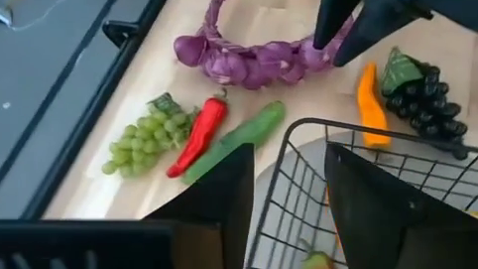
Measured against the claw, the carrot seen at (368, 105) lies right.
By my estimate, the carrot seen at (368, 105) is 40.7 cm from the camera.
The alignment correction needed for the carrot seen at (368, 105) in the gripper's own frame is 12.7 cm right and 8.3 cm down.
